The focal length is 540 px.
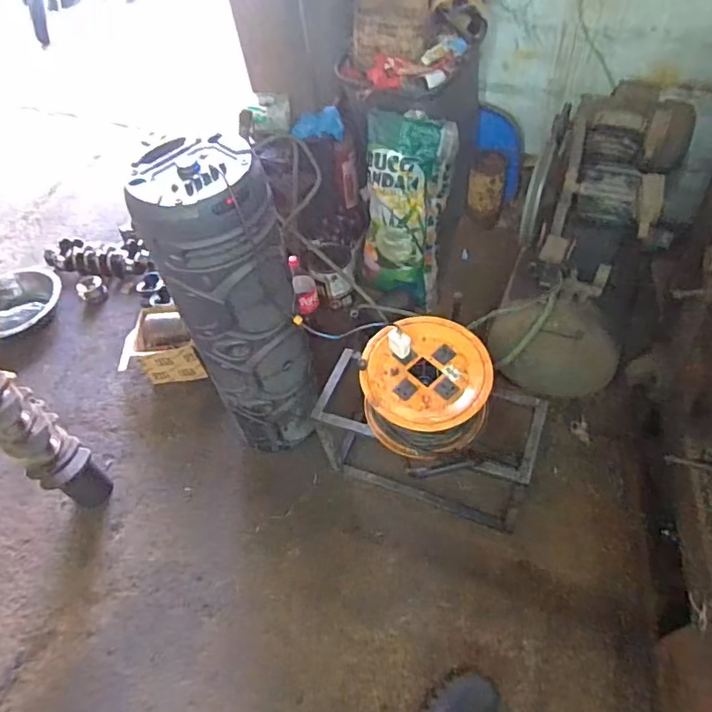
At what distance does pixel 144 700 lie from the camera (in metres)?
1.28

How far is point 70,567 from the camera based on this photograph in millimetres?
1477

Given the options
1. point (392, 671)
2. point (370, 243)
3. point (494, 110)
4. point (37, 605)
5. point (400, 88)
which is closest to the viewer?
point (392, 671)

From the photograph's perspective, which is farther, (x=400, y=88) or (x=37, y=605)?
(x=400, y=88)

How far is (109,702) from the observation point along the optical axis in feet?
4.19

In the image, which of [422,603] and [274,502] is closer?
[422,603]

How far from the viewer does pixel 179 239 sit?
101.2 cm

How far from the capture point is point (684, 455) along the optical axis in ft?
3.80

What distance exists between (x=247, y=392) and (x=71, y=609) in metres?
0.75

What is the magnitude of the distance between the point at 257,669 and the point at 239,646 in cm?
7.2

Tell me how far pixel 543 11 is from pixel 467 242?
0.76 meters

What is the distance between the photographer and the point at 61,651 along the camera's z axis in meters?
1.36

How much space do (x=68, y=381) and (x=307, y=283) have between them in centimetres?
91.4

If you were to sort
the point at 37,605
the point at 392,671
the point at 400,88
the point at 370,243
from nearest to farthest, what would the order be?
the point at 392,671
the point at 37,605
the point at 400,88
the point at 370,243

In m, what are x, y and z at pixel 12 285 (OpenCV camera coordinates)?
(-1.338, -0.274, 2.107)

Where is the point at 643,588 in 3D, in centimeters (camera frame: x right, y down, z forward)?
(70.5, 57.0, 132.4)

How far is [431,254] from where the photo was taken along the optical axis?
5.935 feet

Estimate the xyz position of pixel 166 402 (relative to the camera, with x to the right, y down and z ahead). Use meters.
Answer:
(-0.622, 0.152, 1.774)

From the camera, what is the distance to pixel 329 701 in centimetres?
126.6

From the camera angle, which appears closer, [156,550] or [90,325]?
[156,550]

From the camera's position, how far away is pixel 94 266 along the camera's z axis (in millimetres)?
2117

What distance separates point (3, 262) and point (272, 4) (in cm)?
152.6

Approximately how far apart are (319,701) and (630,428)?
104.9cm
